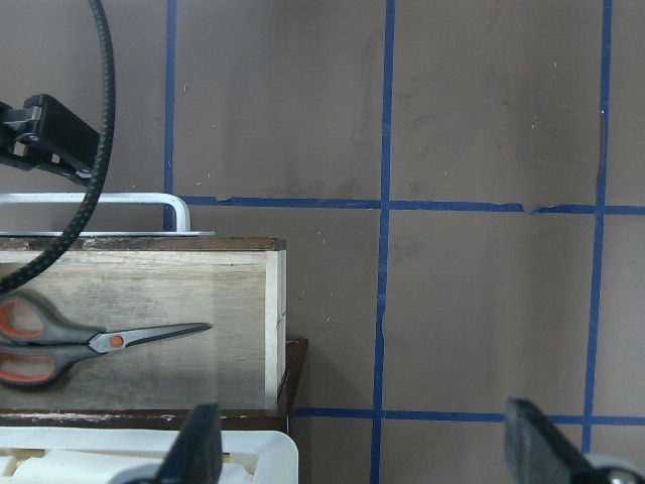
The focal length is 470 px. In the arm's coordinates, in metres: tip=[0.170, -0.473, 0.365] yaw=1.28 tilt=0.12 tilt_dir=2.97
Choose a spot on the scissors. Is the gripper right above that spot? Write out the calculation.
Scissors: pixel (50, 343)
Spot straight below the gripper: (343, 300)
Gap right in the picture ≈ -0.260 m
Gap up in the picture ≈ -0.018 m
Picture right, in the arm's axes = (cos(yaw), sin(yaw)) = (cos(1.28), sin(1.28)) = (0.287, 0.958)
Picture up, in the arm's axes = (-sin(yaw), cos(yaw)) = (-0.958, 0.287)
Move = gap right × picture right + gap up × picture up = -0.260 × (0.287, 0.958) + (-0.018) × (-0.958, 0.287) = (-0.057, -0.254) m
Target = tip + move = (0.170, -0.473) + (-0.057, -0.254) = (0.113, -0.727) m
Length of the move = √((-0.057)² + (-0.254)²) = 0.260 m
Lined up (within 0.02 m)? 0.260 ≥ 0.02, so no
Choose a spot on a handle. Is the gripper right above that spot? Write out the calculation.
Handle: pixel (25, 365)
Spot straight below the gripper: (343, 300)
Gap right in the picture ≈ -0.281 m
Gap up in the picture ≈ -0.037 m
Picture right, in the arm's axes = (cos(yaw), sin(yaw)) = (cos(1.28), sin(1.28)) = (0.287, 0.958)
Picture up, in the arm's axes = (-sin(yaw), cos(yaw)) = (-0.958, 0.287)
Move = gap right × picture right + gap up × picture up = -0.281 × (0.287, 0.958) + (-0.037) × (-0.958, 0.287) = (-0.045, -0.280) m
Target = tip + move = (0.170, -0.473) + (-0.045, -0.280) = (0.125, -0.753) m
Length of the move = √((-0.045)² + (-0.280)²) = 0.284 m
Lined up (within 0.02 m)? 0.284 ≥ 0.02, so no
